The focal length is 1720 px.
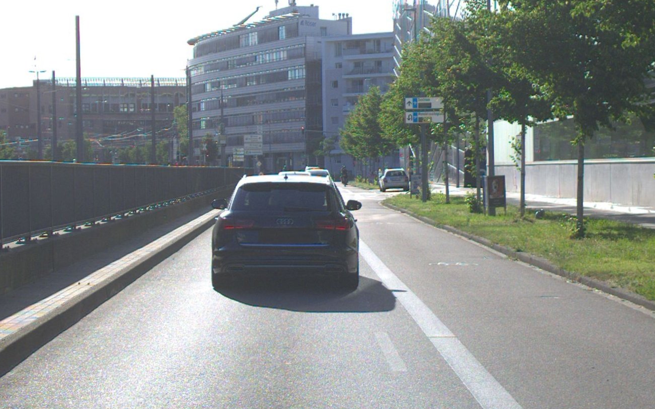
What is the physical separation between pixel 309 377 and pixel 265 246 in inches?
306

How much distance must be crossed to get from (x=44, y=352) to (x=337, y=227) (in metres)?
6.73

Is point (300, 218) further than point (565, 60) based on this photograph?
No

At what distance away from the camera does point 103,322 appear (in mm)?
16658

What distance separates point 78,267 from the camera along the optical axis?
22867mm

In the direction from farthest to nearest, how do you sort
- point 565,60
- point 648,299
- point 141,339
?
point 565,60 → point 648,299 → point 141,339

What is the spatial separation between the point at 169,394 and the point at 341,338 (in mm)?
3857

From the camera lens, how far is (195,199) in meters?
47.9

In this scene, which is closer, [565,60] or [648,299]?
[648,299]

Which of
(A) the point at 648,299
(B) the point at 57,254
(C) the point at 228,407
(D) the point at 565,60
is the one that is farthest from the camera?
(D) the point at 565,60

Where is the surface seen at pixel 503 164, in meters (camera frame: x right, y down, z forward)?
(5.01, -1.13, 48.86)

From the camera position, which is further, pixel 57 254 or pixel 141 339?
pixel 57 254

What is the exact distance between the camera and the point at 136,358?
13633 mm

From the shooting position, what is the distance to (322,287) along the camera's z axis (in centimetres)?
2125

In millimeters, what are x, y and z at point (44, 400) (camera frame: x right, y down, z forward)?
(-1840, 1267, 11205)

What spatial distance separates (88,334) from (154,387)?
12.1 feet

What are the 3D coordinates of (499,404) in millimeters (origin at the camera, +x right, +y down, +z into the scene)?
(1107, 1282, 11099)

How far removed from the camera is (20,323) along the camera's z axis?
14.9m

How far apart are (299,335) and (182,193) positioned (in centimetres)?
2910

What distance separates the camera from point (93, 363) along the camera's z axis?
1325 cm

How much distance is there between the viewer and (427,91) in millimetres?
72501

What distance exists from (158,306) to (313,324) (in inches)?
105

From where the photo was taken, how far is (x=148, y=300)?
1933 centimetres
